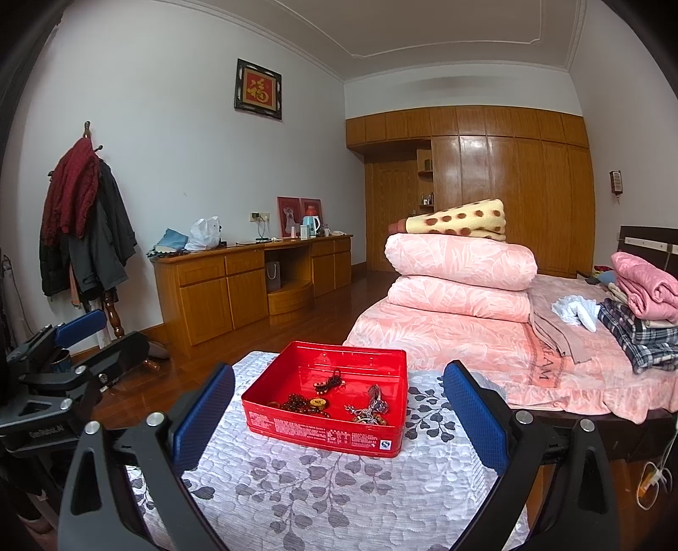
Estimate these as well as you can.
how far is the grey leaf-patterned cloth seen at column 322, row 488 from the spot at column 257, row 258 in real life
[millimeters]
I'd say 1889 mm.
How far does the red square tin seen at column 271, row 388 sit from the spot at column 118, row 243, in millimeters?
The distance is about 1527 mm.
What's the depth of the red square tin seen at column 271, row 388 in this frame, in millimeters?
Roughly 455 mm.
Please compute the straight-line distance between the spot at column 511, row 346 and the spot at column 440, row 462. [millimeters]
621 mm or so.
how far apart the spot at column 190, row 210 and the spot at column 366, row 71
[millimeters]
The distance is about 3466 mm.
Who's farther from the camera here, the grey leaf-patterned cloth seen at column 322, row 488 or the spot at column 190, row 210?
The spot at column 190, row 210 sits farther back.
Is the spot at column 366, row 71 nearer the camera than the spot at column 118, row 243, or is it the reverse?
It's the spot at column 118, row 243.
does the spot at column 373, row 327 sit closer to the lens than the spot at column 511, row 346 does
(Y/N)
N
